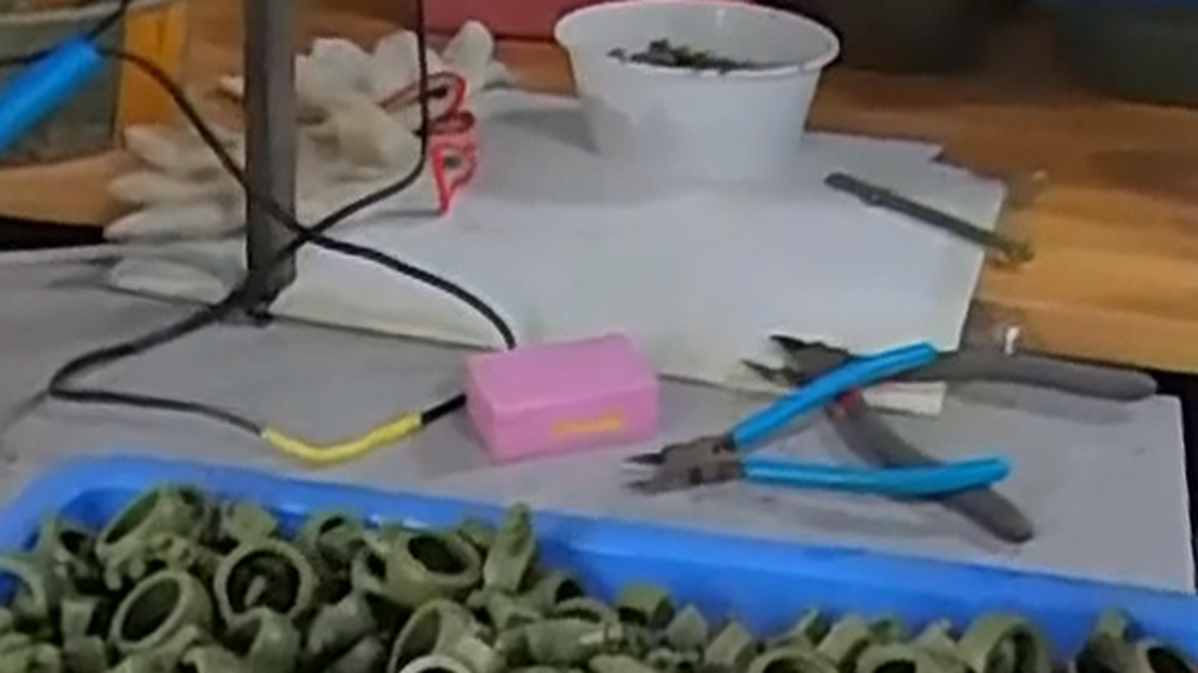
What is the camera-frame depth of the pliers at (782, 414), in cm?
68.6
